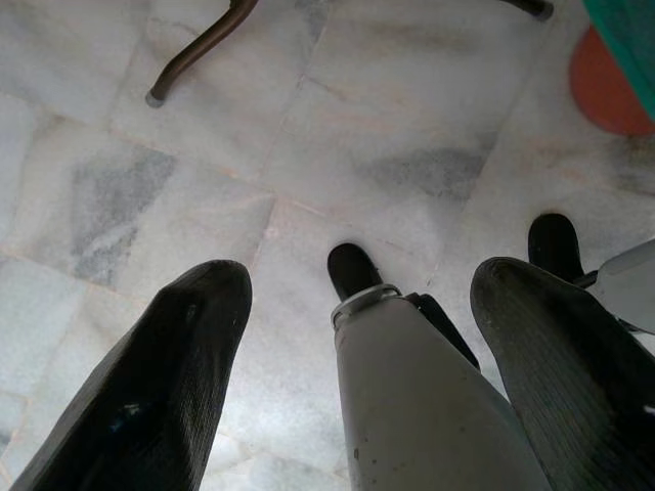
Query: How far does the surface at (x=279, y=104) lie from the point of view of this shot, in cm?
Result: 65.5cm
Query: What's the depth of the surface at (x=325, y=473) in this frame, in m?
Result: 0.666m
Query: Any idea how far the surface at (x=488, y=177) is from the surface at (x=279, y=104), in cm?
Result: 34.6cm
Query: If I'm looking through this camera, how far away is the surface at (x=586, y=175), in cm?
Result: 63.8cm
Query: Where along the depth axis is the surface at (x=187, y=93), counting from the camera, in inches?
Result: 26.0in
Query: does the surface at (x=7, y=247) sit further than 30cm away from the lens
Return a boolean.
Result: true
